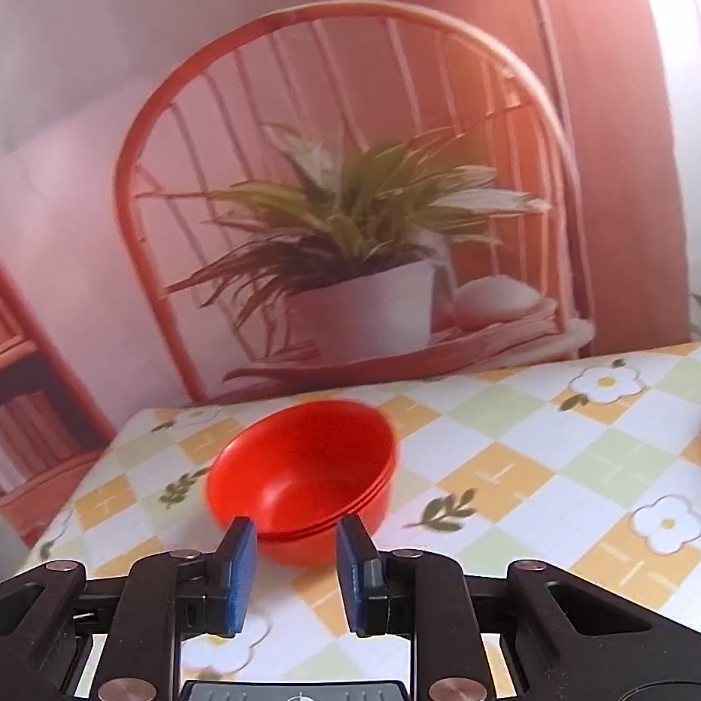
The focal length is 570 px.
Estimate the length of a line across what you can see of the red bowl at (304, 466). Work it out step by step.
Real size ≈ 11.7 cm
Edge pixels: (218, 520), (385, 417)
Apparent size = √((385 − 218)² + (520 − 417)²) = 196 px
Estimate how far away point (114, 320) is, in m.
0.558
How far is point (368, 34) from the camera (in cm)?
37.6
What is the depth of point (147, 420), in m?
0.593
